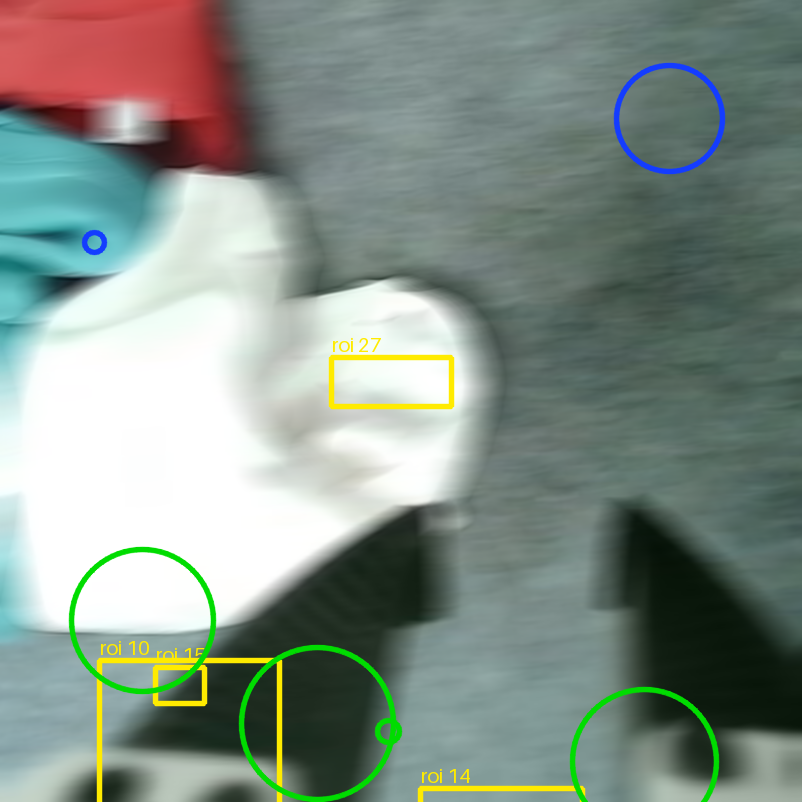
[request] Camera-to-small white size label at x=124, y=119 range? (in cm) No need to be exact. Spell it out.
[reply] twenty-two centimetres
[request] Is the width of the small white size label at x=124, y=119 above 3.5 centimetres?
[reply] no
